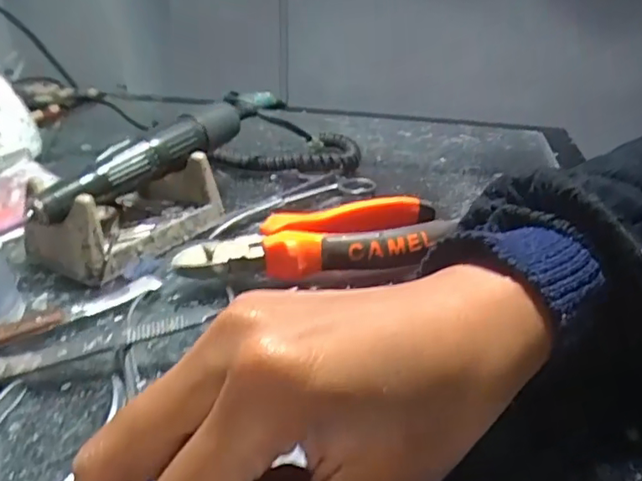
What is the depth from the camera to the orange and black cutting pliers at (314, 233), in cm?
31.2
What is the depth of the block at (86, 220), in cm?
33.1
